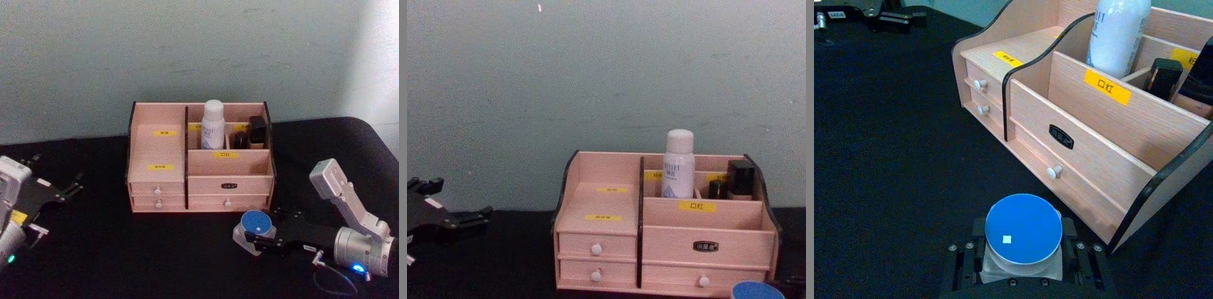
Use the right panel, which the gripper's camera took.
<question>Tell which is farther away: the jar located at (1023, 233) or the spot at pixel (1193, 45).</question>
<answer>spot at pixel (1193, 45)</answer>
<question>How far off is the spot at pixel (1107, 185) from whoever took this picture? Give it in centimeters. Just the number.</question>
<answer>19.2</answer>
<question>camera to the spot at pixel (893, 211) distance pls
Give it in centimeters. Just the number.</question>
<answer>24.3</answer>
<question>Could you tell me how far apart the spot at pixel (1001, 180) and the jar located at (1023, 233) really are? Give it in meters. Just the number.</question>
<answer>0.133</answer>
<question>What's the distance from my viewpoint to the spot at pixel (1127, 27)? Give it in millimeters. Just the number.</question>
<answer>203</answer>
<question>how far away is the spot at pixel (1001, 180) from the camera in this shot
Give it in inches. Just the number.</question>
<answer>10.7</answer>
